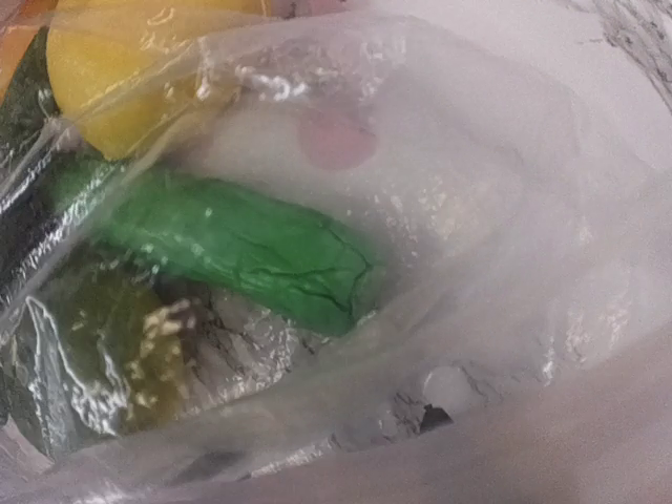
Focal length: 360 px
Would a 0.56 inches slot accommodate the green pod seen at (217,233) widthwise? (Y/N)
N

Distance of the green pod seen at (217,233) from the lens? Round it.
Roughly 4 inches

